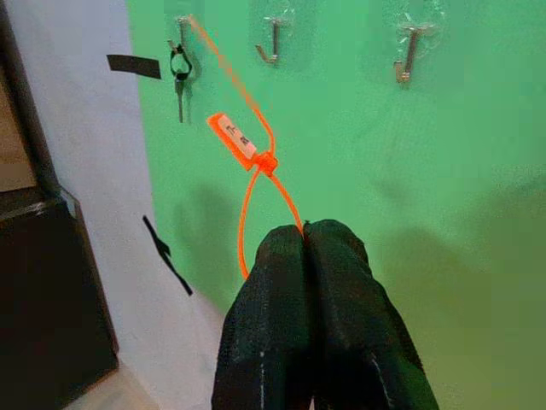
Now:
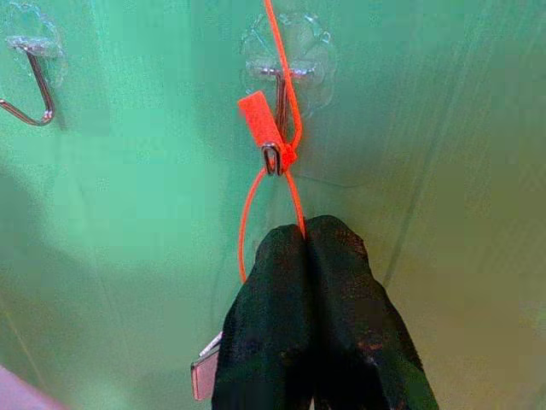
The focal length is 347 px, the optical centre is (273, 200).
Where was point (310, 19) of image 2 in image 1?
out of view
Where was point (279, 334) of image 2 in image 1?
on the gripper
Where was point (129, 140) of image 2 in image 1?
[482, 92]
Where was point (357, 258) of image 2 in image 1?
on the gripper
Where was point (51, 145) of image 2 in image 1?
[394, 97]
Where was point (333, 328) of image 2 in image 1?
on the gripper
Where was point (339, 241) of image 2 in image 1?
on the gripper
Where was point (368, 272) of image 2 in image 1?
on the gripper
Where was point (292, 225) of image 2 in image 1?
on the gripper
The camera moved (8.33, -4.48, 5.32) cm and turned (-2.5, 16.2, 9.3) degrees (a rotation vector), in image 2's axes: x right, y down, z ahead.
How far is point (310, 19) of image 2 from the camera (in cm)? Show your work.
Same point in image 1: out of view, so can't triangulate
Estimated depth ≈ 7.5 cm
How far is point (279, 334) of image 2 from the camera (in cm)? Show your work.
Same point in image 1: it moves with the camera, so can't triangulate
Estimated depth ≈ 5.8 cm
